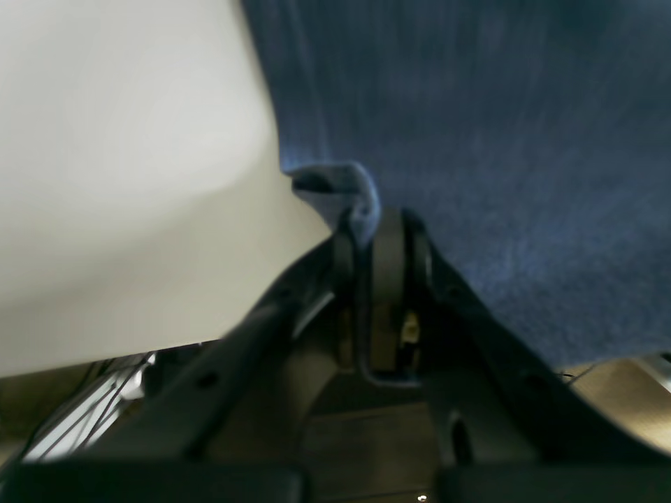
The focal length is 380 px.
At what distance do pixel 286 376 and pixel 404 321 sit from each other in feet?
0.115

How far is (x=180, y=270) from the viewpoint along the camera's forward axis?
0.208 meters

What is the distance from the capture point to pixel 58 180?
0.666 ft

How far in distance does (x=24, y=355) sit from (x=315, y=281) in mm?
234

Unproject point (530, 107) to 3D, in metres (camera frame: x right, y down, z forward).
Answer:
(0.088, -0.065, 0.162)

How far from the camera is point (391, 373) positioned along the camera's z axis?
10.3 cm

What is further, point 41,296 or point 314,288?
point 41,296

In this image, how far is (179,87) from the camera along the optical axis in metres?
0.180

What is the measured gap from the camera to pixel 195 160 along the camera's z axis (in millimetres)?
189

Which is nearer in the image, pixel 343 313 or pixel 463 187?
pixel 343 313

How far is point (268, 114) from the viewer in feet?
0.563

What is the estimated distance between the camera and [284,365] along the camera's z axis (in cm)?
7.5

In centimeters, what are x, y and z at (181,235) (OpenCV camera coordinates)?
(-7.7, -0.8, 20.1)

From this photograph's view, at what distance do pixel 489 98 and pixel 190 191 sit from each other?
147mm

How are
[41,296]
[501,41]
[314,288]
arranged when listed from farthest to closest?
[41,296] → [501,41] → [314,288]

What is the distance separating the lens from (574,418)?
52 mm

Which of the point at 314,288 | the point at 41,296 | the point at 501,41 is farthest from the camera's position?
the point at 41,296

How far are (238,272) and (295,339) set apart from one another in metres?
0.132

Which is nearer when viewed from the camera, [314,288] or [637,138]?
[314,288]

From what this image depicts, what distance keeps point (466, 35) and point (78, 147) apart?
18.7cm

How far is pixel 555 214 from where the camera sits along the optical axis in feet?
0.566

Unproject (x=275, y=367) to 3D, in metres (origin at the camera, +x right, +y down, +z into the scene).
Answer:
(-0.011, 0.021, 0.071)

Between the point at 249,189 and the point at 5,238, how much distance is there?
136 millimetres
